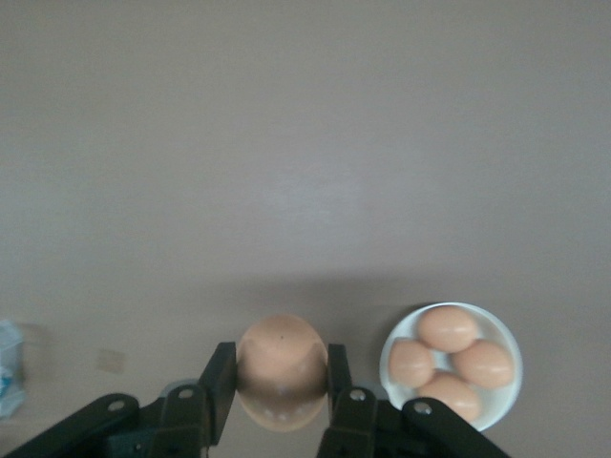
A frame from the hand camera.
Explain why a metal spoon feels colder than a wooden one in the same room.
Metal conducts heat away from your hand faster than wood does.
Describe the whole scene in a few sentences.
A black two-fingered gripper holds a brown egg above a plain greyish surface. To the right, a white bowl holds four more brown eggs. At the left edge, a pale blue and white object is partly in view.
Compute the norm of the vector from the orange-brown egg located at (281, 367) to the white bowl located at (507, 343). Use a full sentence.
The direct distance between the orange-brown egg located at (281, 367) and the white bowl located at (507, 343) works out to 26.1 centimetres.
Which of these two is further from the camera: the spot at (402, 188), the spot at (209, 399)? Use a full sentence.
Depth comparison of the spot at (402, 188) and the spot at (209, 399): the farther is the spot at (402, 188).
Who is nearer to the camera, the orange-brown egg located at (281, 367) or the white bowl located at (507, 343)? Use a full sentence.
Depth-wise, of the orange-brown egg located at (281, 367) and the white bowl located at (507, 343), the nearer is the orange-brown egg.
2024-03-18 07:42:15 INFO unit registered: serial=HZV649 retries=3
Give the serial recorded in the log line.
HZV649
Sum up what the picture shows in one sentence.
A black gripper is holding a brown egg near a white bowl of eggs on a plain greyish surface.
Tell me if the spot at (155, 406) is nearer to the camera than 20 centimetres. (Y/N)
Y
